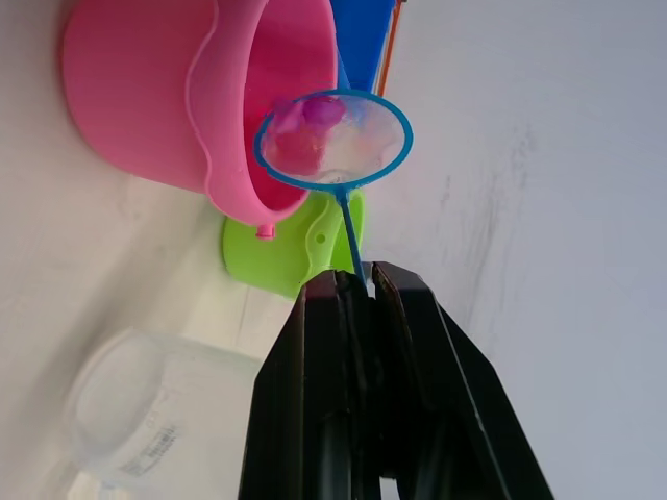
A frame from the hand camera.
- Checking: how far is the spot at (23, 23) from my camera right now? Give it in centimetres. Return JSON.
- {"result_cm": 14.8}
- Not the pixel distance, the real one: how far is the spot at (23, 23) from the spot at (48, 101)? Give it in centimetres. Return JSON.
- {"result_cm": 2.7}
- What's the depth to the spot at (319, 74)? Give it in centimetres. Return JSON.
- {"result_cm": 21.5}
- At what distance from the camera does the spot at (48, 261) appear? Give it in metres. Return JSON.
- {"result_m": 0.181}
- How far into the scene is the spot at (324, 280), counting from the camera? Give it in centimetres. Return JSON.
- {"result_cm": 8.0}
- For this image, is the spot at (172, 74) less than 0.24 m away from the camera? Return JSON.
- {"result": true}
